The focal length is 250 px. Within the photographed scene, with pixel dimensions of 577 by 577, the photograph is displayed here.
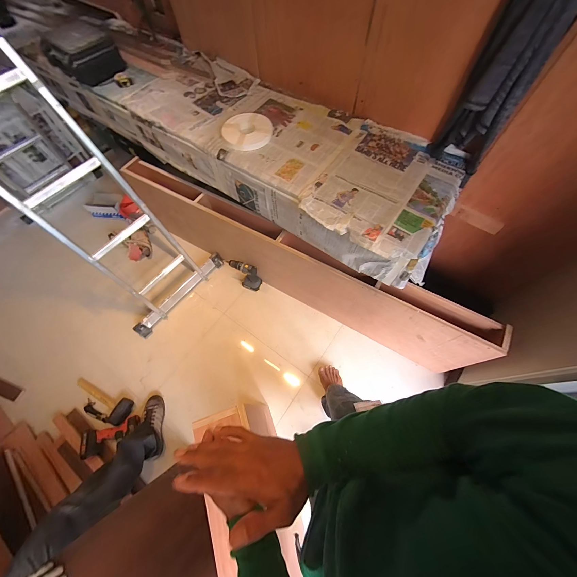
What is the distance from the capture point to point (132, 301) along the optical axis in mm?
1502

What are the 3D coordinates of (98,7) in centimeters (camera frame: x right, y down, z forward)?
(-104.6, -155.1, 139.8)

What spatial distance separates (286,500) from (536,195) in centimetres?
120.2

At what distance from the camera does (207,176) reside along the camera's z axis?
3.531ft

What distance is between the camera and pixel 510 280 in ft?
4.122

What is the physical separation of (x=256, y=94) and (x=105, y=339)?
4.754 ft

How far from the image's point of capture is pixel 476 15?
61.0 cm

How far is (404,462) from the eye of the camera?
13.19 inches

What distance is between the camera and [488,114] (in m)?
0.687

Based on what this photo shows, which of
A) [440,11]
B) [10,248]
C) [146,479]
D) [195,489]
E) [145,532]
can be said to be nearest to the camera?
[195,489]

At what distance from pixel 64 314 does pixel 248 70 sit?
1640 millimetres

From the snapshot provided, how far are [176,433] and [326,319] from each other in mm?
926

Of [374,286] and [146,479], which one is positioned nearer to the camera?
[374,286]

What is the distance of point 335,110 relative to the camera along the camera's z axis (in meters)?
0.987

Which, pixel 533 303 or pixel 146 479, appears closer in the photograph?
pixel 146 479

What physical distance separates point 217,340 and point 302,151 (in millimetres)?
1024

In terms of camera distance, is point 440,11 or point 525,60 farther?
point 440,11

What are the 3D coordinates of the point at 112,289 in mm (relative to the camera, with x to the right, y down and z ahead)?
(-1048, 5, 1509)

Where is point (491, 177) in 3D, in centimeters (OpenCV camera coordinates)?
(72.8, -39.7, 90.9)

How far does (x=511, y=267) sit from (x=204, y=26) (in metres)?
1.706

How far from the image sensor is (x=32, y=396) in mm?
1286

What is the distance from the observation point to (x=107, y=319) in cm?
144.8

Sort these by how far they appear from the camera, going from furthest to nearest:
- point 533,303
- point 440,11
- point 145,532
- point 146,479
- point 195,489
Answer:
point 533,303 > point 146,479 > point 145,532 > point 440,11 > point 195,489
